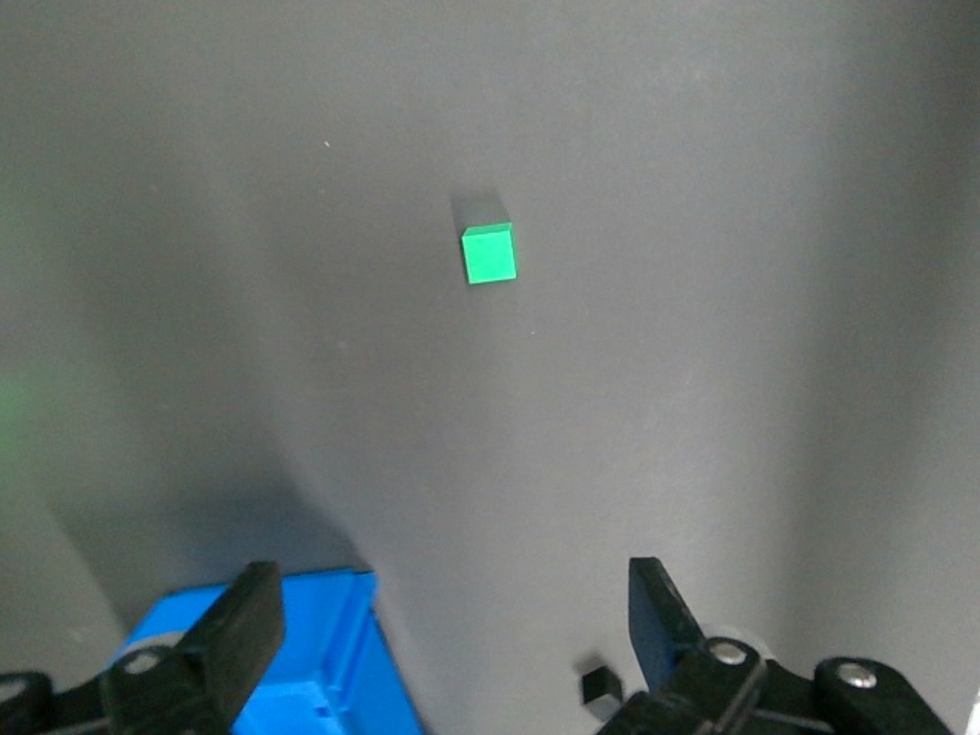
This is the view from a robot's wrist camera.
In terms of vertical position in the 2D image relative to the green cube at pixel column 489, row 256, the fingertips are further down.
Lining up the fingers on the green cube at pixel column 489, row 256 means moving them 0.6 cm right and 12.3 cm up.
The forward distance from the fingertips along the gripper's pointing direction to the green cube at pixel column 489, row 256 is 27.7 cm.
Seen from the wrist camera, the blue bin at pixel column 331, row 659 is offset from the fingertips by 12.8 cm left.
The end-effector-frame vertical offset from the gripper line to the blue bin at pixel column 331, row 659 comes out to 20.6 cm down.
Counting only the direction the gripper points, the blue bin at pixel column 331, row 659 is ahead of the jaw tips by 31.5 cm.
